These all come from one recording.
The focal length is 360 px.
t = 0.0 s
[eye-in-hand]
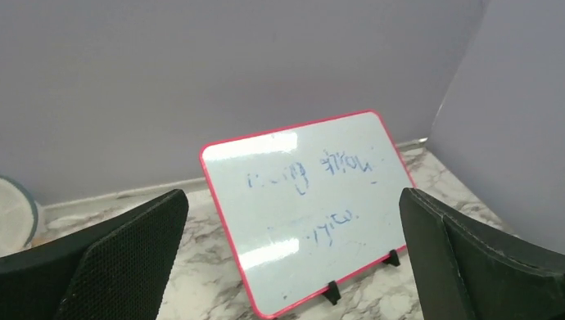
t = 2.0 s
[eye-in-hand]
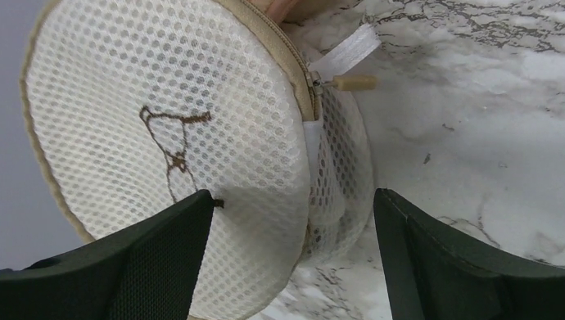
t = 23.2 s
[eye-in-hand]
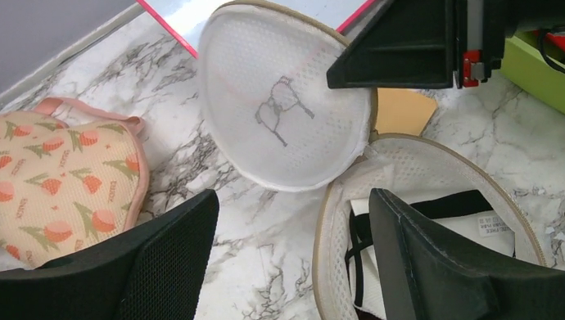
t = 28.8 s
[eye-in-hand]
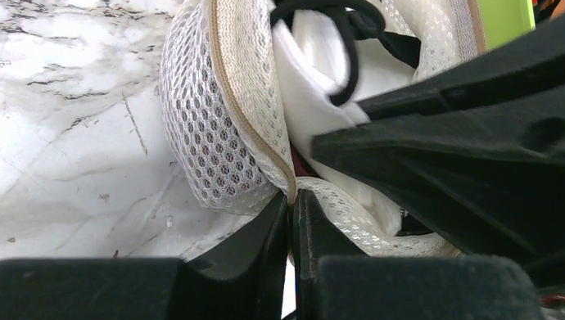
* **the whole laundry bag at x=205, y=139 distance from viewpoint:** 13.7 centimetres.
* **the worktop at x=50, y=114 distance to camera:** 16.0 centimetres.
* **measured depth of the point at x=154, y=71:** 18.4 centimetres.
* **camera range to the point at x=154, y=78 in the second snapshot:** 14.7 centimetres.
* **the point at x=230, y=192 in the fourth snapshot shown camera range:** 14.2 centimetres.
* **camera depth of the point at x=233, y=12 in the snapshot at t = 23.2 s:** 24.8 centimetres.
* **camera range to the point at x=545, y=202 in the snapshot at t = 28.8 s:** 8.8 centimetres.
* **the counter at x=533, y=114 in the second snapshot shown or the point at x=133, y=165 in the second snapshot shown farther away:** The point at x=133, y=165 in the second snapshot shown.
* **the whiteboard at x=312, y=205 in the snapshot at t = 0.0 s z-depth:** 64.0 centimetres.
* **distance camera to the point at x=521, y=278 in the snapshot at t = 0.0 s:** 6.5 centimetres.
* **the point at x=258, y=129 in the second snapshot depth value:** 13.2 centimetres.
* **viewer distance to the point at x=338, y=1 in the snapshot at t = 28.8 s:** 12.7 centimetres.
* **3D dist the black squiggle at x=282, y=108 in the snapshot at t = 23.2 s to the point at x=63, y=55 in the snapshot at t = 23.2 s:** 49.9 centimetres.
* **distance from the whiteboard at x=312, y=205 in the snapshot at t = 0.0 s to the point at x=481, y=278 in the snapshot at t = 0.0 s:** 56.2 centimetres.
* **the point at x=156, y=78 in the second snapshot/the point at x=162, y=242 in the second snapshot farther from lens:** The point at x=156, y=78 in the second snapshot.
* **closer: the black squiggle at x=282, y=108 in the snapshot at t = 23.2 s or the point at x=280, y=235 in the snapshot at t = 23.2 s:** The black squiggle at x=282, y=108 in the snapshot at t = 23.2 s.
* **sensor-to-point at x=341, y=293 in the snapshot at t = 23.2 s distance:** 23.3 centimetres.
